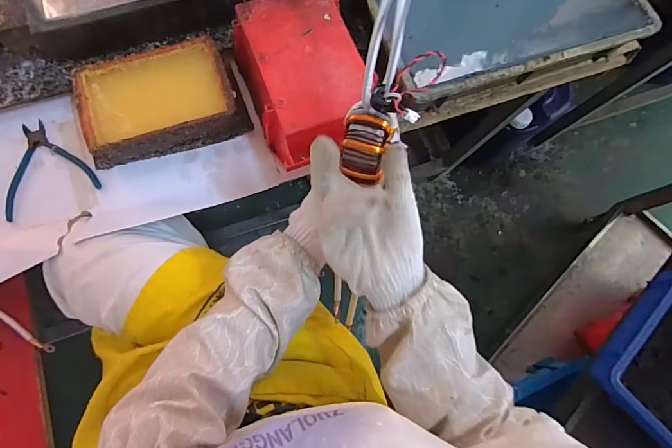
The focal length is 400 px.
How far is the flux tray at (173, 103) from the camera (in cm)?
58.2
